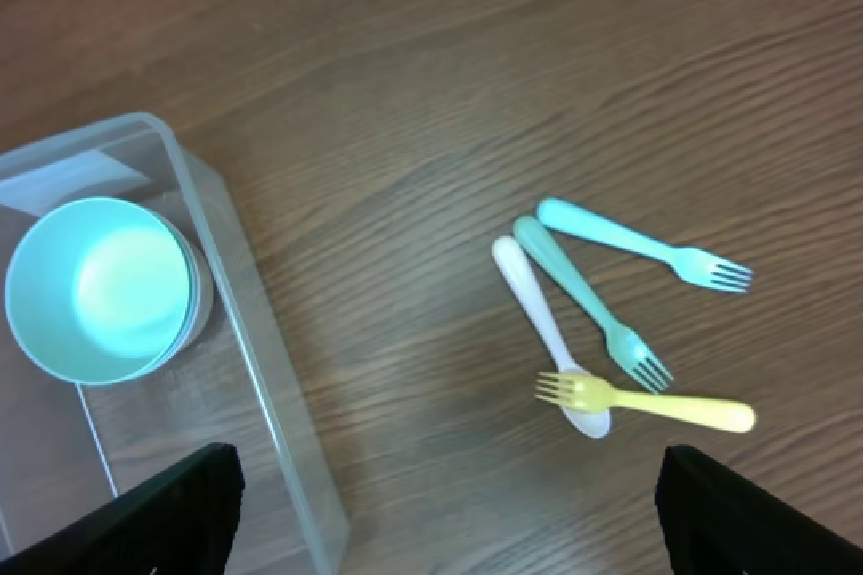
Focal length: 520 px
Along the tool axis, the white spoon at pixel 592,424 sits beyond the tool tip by 22.3 centimeters.
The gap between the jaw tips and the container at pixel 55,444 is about 38.7 centimeters.
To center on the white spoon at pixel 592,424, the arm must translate right.
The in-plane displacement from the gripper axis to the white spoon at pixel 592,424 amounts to 10.7 centimeters right and 17.2 centimeters down.
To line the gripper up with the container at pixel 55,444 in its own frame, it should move 27.2 centimeters left and 18.1 centimeters down.
